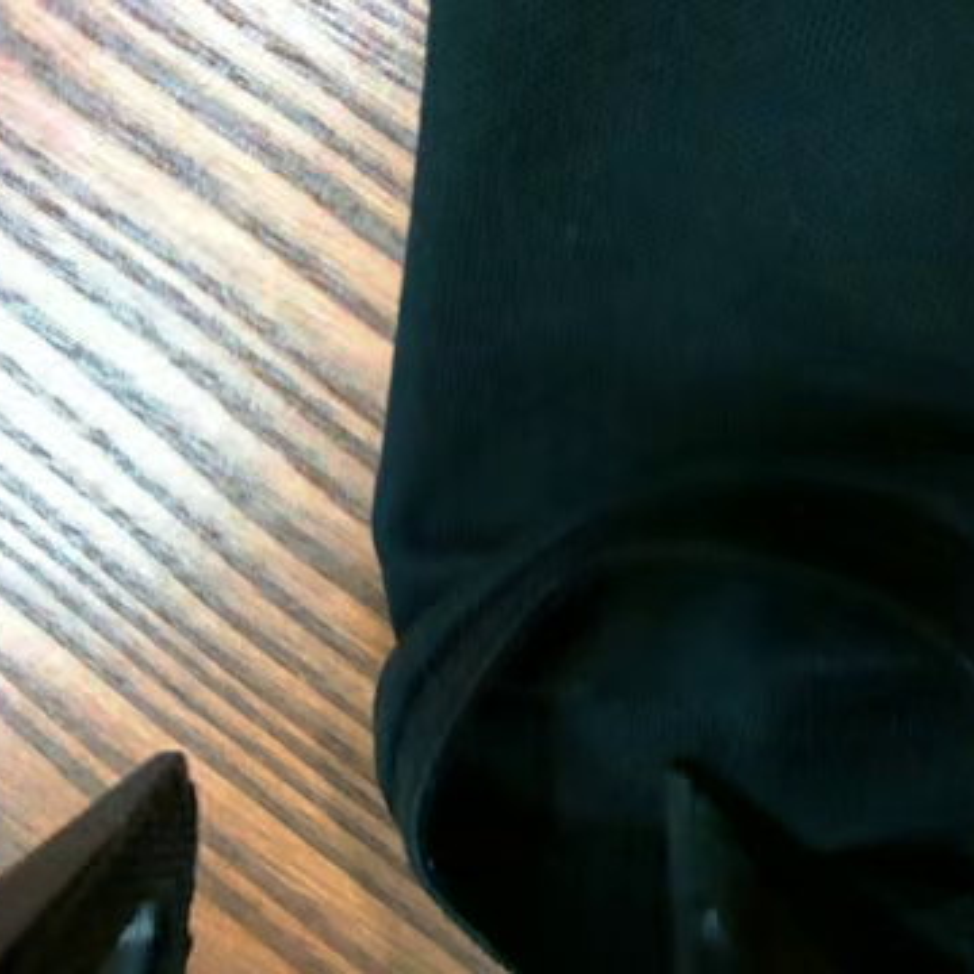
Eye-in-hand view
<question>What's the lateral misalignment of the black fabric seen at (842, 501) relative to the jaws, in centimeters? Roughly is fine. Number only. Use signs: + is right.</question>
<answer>5</answer>
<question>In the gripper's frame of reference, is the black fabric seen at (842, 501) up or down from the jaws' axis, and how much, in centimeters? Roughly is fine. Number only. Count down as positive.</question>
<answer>-3</answer>
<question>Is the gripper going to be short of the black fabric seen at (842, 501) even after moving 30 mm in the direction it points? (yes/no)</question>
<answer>no</answer>
